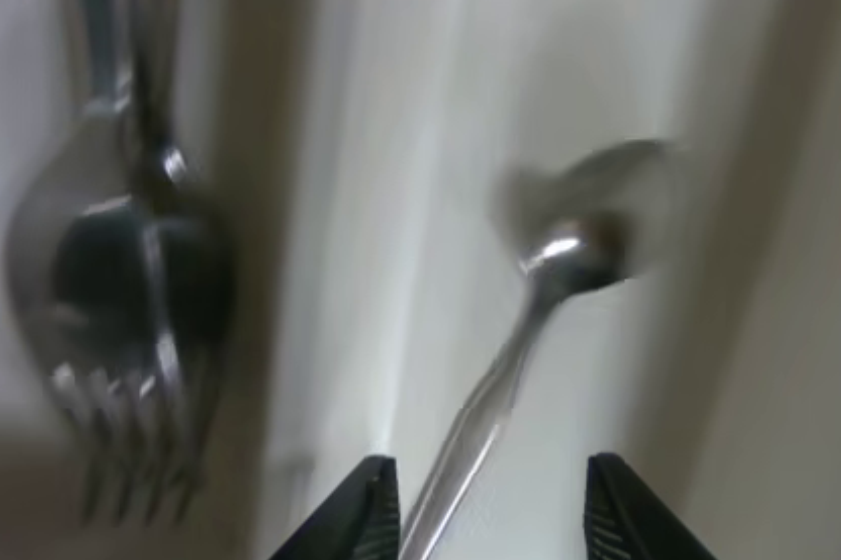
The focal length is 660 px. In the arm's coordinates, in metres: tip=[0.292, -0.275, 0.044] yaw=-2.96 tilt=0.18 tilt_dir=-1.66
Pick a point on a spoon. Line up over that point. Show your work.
Spoon: pixel (546, 265)
Where the gripper would land: (483, 348)
Error right in the image: about 0.012 m
Error up in the image: about 0.018 m
Image right, in the arm's axes = (cos(yaw), sin(yaw)) = (cos(-2.96), sin(-2.96)) = (-0.984, -0.181)
Image up, in the arm's axes = (-sin(yaw), cos(yaw)) = (0.181, -0.984)
Move = error right * image right + error up * image up = 0.012 * (-0.984, -0.181) + 0.018 * (0.181, -0.984) = (-0.009, -0.020) m
New position = tip + move = (0.292, -0.275) + (-0.009, -0.020) = (0.283, -0.295) m
Distance to move = sqrt((-0.009)^2 + (-0.020)^2) = 0.022 m
Lined up to begin with (within 0.02 m)? 0.022 >= 0.02, so no
